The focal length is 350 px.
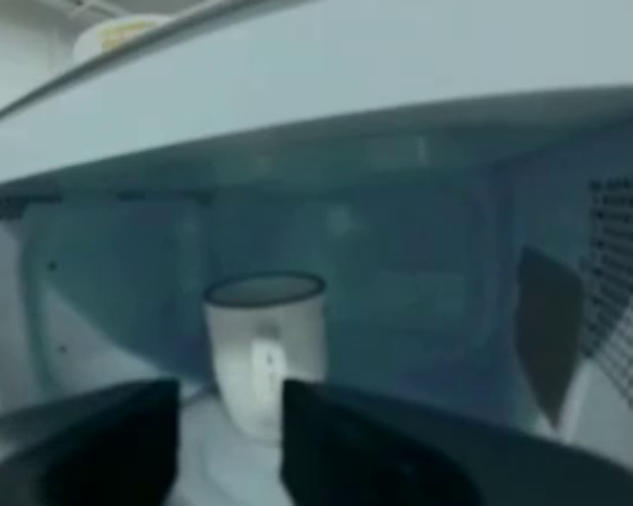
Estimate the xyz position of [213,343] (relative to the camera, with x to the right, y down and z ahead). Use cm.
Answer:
(-5.9, 5.5, 19.8)

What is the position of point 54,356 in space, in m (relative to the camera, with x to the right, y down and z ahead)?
(-0.178, 0.080, 0.196)

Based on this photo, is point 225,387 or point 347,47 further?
point 225,387

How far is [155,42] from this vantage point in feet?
0.258

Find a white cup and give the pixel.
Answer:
(266,343)

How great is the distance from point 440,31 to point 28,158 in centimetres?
14.6

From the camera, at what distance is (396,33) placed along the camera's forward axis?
0.065 metres

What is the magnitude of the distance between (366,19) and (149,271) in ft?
0.923

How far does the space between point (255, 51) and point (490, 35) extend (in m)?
0.051

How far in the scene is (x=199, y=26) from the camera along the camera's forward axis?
2.94 inches

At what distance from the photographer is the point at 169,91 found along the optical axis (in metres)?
0.082

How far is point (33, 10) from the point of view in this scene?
80.48 inches

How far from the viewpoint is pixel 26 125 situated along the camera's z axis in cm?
10.1

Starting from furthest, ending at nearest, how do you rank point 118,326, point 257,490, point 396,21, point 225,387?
point 118,326, point 225,387, point 257,490, point 396,21

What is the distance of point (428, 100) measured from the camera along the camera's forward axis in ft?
0.221

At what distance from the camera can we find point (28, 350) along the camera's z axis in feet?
0.552

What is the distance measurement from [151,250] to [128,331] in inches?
2.96

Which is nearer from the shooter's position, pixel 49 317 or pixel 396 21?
pixel 396 21

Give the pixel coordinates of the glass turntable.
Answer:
[227,500]
